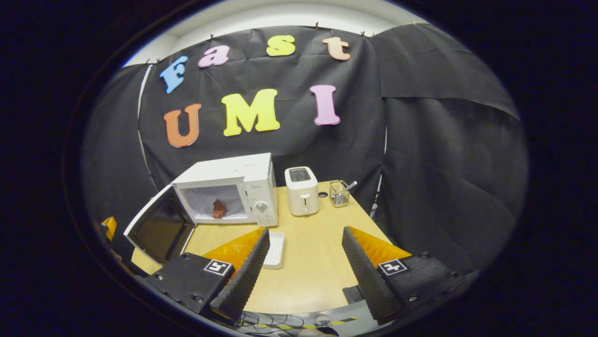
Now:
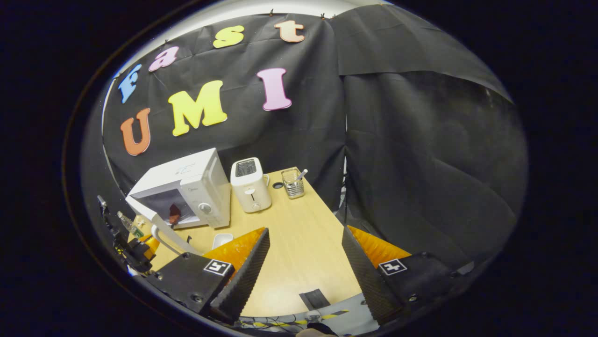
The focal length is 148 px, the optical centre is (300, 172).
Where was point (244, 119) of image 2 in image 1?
[296, 130]
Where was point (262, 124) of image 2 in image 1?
[311, 137]
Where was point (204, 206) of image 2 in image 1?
[262, 204]
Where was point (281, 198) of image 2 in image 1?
[326, 206]
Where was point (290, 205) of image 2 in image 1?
[335, 213]
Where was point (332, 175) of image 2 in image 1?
[367, 191]
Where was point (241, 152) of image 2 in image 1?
[290, 161]
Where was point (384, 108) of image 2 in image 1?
[420, 131]
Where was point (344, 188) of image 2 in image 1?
[375, 205]
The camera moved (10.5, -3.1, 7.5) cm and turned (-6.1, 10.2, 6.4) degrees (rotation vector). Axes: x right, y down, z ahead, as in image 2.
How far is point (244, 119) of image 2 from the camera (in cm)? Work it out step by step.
Same point in image 1: (296, 130)
Lens distortion: too large to triangulate
Depth ≈ 76.9 cm
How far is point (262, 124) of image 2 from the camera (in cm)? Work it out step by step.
Same point in image 1: (311, 137)
Lens distortion: too large to triangulate
Depth ≈ 81.3 cm
